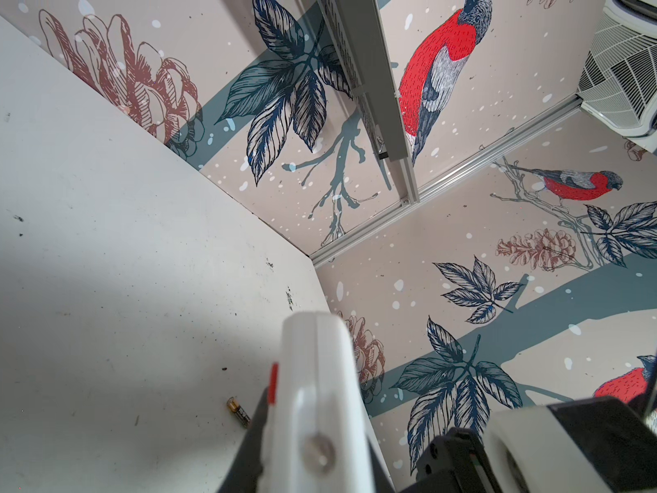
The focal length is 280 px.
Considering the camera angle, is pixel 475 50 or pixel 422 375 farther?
pixel 422 375

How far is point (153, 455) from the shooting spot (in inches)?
9.11

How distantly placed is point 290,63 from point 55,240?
0.458 metres

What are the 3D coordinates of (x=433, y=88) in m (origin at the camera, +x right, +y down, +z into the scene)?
(0.249, -0.355, 0.685)

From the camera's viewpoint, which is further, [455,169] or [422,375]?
[455,169]

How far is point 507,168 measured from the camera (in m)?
0.915

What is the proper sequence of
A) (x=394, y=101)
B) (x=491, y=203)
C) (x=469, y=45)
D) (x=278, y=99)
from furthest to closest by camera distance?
(x=491, y=203)
(x=469, y=45)
(x=278, y=99)
(x=394, y=101)

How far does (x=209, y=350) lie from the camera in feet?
1.142

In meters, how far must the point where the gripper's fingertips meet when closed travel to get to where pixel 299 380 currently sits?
0.033

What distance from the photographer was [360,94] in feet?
1.409

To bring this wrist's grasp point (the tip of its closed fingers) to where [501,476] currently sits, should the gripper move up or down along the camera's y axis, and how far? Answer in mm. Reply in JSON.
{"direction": "down", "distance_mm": 39}

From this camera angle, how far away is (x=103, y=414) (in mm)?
210

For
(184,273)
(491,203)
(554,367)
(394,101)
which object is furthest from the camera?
(491,203)

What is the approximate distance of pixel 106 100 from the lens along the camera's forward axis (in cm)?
38.5

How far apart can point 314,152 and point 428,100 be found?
0.307 m

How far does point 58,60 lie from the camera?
1.171 feet

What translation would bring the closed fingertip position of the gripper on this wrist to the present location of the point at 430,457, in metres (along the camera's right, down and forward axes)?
(0.072, 0.074, 0.088)

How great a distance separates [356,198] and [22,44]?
762mm

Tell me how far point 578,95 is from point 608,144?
6.82 inches

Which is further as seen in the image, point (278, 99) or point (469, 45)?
point (469, 45)

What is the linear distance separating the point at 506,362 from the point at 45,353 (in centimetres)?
88.4

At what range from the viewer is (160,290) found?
1.049ft

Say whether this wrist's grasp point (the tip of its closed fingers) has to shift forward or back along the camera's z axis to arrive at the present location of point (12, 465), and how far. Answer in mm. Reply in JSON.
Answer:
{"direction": "forward", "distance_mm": 60}

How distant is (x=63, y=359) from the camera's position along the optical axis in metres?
0.201

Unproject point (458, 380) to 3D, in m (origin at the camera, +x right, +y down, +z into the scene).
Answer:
(0.338, 0.330, 0.777)

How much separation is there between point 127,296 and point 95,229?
3.03 inches

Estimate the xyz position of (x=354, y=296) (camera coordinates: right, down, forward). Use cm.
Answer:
(8.3, 16.0, 96.9)
